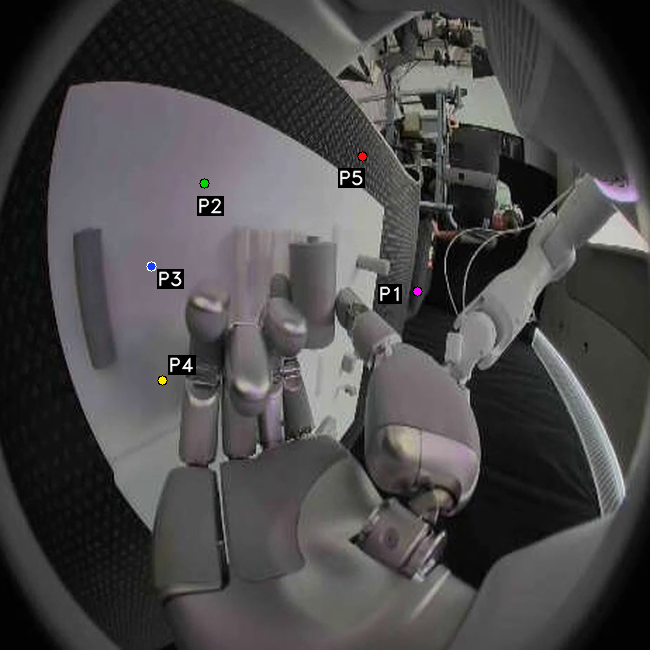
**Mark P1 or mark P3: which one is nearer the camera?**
mark P3

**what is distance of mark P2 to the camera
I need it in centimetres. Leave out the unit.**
8.6

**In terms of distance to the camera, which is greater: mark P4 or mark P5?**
mark P5

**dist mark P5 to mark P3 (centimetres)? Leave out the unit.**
26.4

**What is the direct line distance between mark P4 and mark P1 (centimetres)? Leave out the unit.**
153.7

